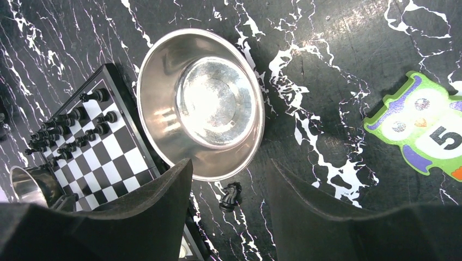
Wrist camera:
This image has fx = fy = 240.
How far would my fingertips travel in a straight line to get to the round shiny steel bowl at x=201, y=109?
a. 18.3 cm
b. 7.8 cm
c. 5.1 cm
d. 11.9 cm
d
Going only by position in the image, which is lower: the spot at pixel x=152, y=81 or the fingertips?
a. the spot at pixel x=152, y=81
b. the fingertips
b
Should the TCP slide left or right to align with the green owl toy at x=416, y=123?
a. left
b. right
b
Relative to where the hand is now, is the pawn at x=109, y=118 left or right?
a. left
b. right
a
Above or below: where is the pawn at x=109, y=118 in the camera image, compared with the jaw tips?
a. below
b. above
b
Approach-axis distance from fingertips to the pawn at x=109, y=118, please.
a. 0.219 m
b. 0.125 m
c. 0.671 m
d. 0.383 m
b
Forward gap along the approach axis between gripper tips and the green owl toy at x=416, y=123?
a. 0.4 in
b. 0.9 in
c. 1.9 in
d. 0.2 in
b
